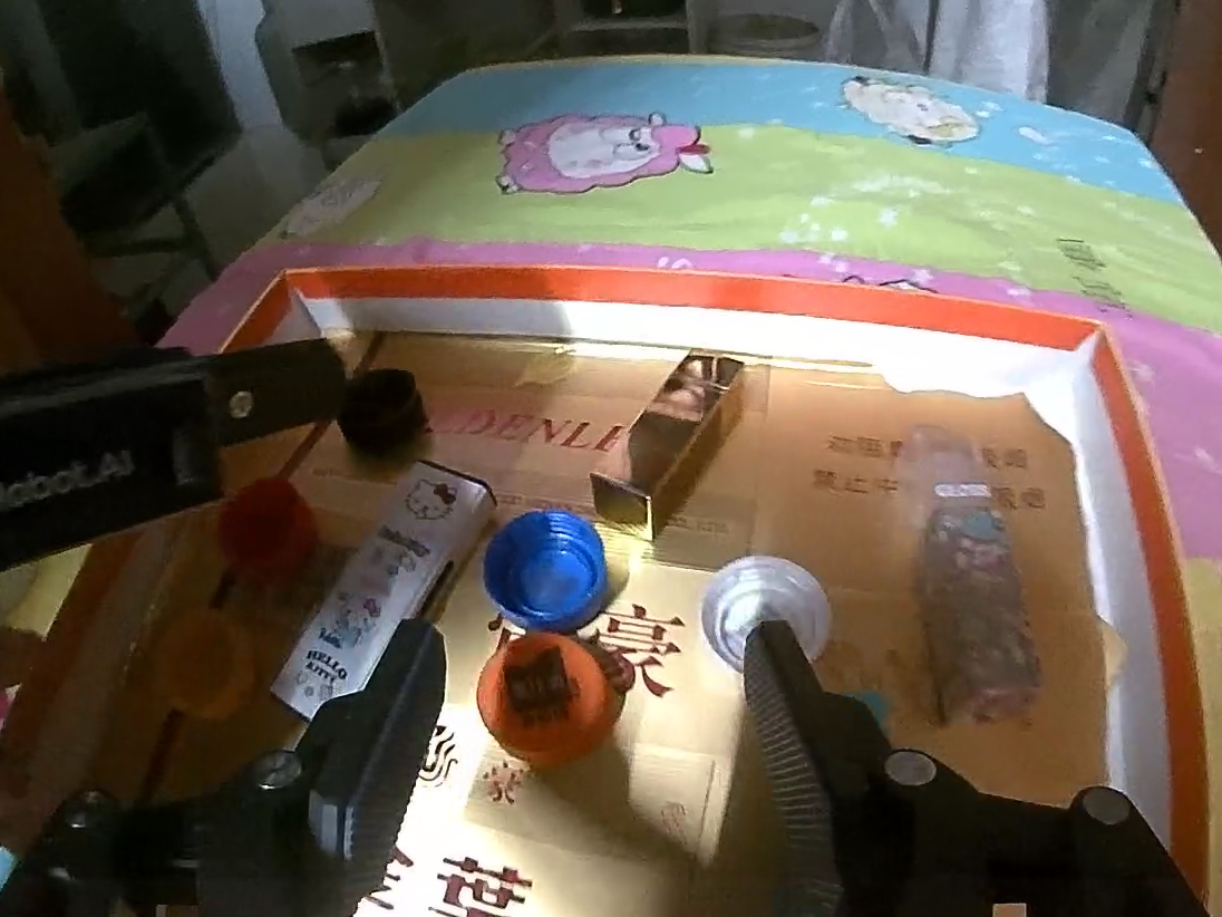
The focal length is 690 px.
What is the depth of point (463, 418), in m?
0.22
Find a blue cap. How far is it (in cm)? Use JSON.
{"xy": [543, 569], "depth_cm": 16.9}
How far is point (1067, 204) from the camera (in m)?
0.28
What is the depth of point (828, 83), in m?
0.39
